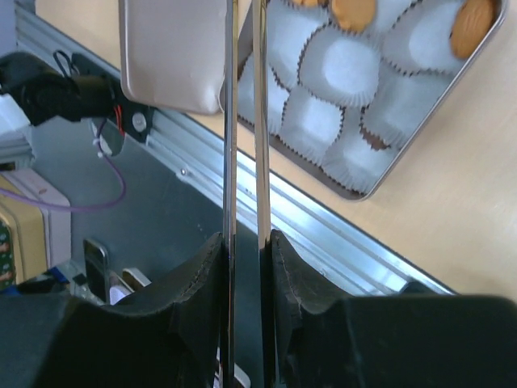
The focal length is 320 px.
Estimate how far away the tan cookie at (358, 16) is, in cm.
28.0
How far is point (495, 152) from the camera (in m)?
0.262
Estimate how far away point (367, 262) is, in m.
0.355
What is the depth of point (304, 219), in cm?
38.3
